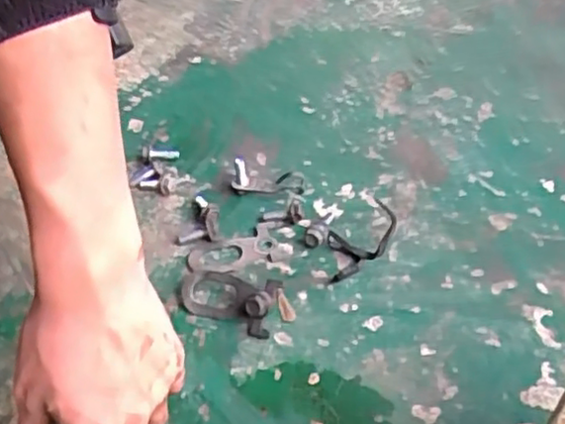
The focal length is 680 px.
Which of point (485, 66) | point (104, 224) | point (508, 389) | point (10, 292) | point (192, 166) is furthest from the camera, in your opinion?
point (485, 66)

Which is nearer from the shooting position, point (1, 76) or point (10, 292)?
point (1, 76)

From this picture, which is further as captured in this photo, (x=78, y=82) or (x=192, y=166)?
(x=192, y=166)

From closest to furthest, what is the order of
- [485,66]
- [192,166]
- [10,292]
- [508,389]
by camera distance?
[508,389]
[10,292]
[192,166]
[485,66]

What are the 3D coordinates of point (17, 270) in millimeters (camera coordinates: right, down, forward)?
(-213, 47, 545)

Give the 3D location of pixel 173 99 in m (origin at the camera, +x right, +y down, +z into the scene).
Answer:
(-0.113, -0.116, 0.697)

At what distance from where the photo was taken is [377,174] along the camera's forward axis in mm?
594

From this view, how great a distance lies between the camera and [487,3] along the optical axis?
0.81 m

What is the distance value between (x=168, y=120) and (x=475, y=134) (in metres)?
0.30

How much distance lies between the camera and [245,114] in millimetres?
656

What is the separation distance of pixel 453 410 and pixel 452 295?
0.300ft

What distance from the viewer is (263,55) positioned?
0.74 m

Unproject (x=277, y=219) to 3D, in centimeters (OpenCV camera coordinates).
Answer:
(-0.4, 0.6, 56.1)

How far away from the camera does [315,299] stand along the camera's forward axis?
1.659ft

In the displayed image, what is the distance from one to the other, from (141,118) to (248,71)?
122mm

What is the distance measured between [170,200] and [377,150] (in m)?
0.19

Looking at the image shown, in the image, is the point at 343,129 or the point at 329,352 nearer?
the point at 329,352

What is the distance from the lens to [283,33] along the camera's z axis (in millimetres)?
792

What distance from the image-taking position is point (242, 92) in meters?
0.68

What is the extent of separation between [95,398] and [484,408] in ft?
0.79

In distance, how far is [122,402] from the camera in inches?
13.51

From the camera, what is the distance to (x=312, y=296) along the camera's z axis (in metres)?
0.51

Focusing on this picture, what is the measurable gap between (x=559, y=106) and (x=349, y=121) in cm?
19.3
